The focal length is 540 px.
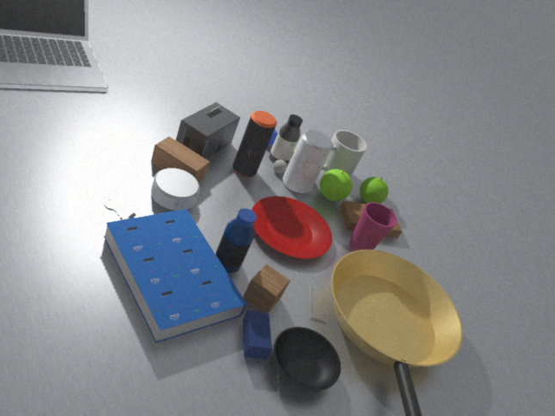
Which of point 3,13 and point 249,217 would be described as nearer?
point 249,217

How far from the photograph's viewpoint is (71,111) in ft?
3.492

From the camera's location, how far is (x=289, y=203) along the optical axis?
3.503 feet

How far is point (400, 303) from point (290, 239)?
22.7 cm

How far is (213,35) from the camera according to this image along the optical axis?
155.0cm

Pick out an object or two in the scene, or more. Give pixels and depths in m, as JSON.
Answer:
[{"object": "can", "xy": [307, 161], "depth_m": 1.068}, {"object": "cube", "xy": [266, 289], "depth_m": 0.829}, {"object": "laptop", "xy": [20, 45], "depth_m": 1.152}, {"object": "bowl", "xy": [306, 359], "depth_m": 0.812}]

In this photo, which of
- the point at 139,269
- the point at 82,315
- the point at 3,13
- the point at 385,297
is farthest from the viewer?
the point at 3,13

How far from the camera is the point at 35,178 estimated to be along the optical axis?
2.936ft

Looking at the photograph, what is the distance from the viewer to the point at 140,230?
84.8 cm

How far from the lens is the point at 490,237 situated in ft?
4.115

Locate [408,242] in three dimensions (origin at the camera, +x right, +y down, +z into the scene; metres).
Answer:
(0.271, 0.071, 1.129)

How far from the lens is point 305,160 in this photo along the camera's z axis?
1068 millimetres

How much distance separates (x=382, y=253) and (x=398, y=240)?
13.5 cm

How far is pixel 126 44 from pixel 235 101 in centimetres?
31.8

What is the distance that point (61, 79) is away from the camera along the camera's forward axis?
3.650ft

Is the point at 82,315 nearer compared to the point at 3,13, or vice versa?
the point at 82,315

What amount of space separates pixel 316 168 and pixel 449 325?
0.383 meters

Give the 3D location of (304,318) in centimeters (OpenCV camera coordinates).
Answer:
(4.4, 18.0, 87.6)
